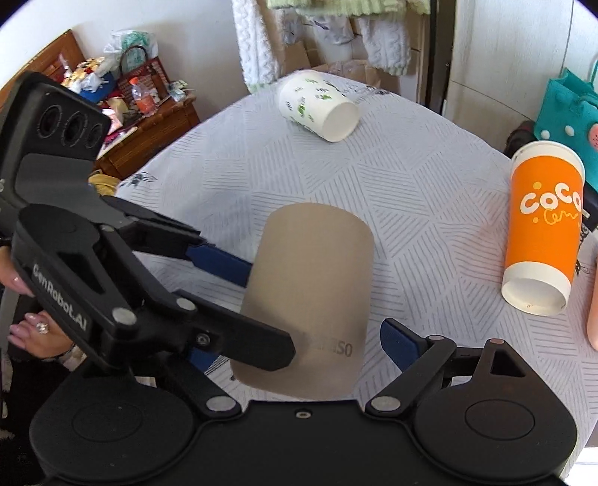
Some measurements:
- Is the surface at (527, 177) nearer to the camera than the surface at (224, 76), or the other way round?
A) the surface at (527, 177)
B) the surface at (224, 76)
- A
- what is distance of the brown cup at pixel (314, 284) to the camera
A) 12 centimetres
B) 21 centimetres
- A
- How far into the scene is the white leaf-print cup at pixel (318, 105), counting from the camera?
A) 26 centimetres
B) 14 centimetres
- A
